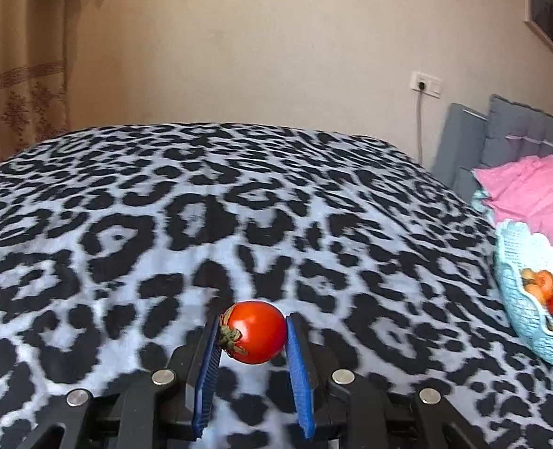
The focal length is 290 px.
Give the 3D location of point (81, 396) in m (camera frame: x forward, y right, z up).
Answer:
(0.055, -0.053, -0.047)

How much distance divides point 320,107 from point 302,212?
96.1cm

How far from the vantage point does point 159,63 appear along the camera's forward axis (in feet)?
3.000

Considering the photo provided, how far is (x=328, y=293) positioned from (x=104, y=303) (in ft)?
0.524

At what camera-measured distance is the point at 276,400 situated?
136 millimetres

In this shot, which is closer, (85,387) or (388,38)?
(85,387)

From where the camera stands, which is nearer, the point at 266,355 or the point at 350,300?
the point at 266,355

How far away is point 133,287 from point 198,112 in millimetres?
1015

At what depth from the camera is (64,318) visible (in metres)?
0.144

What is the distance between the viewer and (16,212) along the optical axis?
20.7 cm

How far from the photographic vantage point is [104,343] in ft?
0.459

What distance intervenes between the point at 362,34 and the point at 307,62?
28.3cm

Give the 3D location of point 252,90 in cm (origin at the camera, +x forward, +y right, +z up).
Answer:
(103.7, -8.3, 52.4)

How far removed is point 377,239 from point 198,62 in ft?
3.275

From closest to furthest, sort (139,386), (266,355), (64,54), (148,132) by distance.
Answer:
(139,386), (266,355), (148,132), (64,54)

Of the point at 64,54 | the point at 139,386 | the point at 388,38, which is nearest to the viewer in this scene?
the point at 139,386

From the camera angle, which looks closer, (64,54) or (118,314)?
(118,314)

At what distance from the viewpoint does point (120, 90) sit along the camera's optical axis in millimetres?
932

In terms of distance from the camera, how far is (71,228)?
0.691ft

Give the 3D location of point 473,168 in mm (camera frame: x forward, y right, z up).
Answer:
(1166, 976, 296)

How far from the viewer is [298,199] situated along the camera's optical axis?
0.304 meters

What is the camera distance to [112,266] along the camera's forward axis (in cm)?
19.0

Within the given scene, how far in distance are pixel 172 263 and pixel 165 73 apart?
1.016m
